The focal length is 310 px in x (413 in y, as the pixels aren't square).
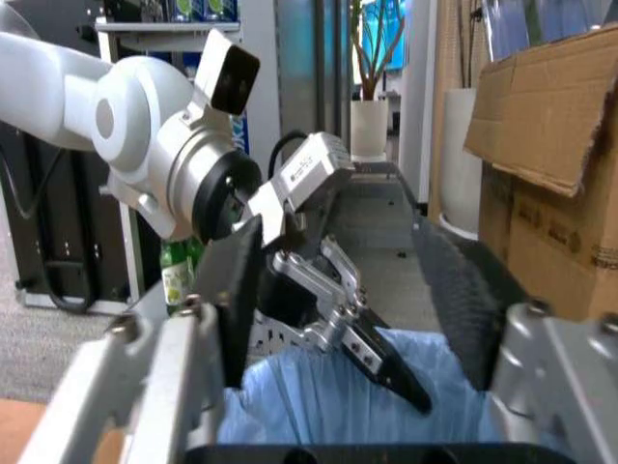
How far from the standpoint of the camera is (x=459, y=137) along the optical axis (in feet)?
3.64

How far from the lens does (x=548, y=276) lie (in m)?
0.57

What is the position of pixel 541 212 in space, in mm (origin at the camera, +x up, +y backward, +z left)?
(31, -591, -455)

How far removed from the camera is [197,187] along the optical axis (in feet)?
0.80

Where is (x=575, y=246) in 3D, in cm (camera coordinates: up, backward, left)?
(-1.5, -50.4, -44.5)

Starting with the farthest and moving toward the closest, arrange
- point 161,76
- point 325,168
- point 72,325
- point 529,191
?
point 72,325 → point 529,191 → point 161,76 → point 325,168

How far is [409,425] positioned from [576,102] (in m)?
0.49

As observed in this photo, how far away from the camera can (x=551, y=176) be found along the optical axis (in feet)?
1.65

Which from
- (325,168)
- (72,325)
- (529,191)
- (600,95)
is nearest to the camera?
(325,168)

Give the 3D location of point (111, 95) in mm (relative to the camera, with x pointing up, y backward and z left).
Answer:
(86, -257, 158)

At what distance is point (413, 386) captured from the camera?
0.677 ft

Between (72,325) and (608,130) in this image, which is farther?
(72,325)

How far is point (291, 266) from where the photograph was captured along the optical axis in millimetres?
205

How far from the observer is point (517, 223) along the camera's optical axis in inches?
26.68

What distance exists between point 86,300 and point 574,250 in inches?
45.97

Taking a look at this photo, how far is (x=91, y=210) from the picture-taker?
0.92 m

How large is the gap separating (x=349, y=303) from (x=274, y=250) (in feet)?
0.19

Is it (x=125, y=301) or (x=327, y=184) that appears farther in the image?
(x=125, y=301)

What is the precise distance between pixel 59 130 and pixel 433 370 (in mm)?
363

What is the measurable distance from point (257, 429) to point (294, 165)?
13.7 cm

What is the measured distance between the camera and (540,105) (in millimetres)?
557

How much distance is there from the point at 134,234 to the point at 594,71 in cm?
103.5

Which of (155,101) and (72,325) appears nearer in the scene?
(155,101)
